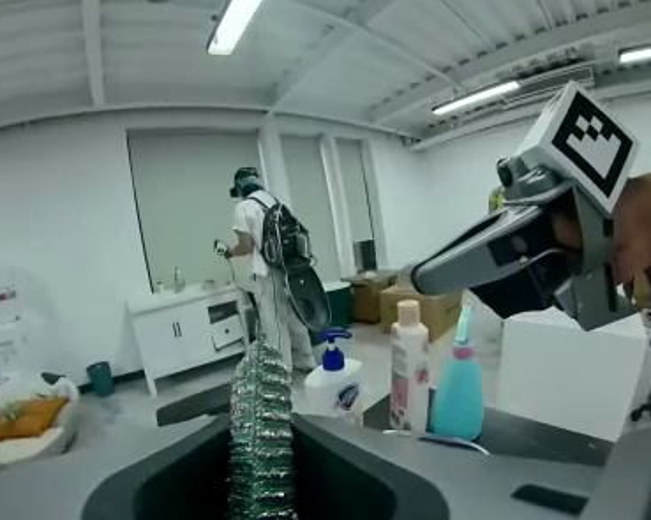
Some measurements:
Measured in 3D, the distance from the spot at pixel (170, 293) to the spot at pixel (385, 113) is 11.9 ft.
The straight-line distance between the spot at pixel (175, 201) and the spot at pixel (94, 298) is 4.0 ft.
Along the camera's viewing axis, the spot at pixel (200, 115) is 8.0 ft out.
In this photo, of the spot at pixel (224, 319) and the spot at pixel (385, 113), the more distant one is the spot at pixel (385, 113).
